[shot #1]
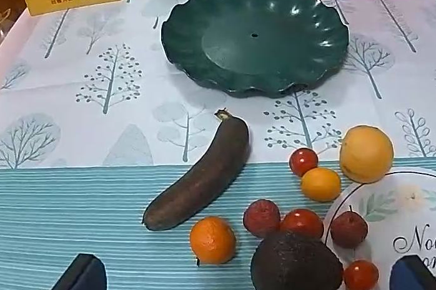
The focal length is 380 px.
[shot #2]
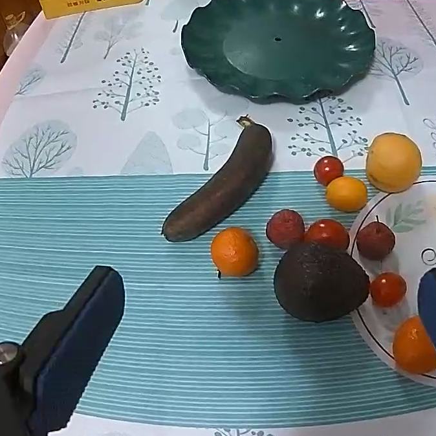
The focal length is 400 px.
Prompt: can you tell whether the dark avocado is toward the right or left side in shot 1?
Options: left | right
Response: right

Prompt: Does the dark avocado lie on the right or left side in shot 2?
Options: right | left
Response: right

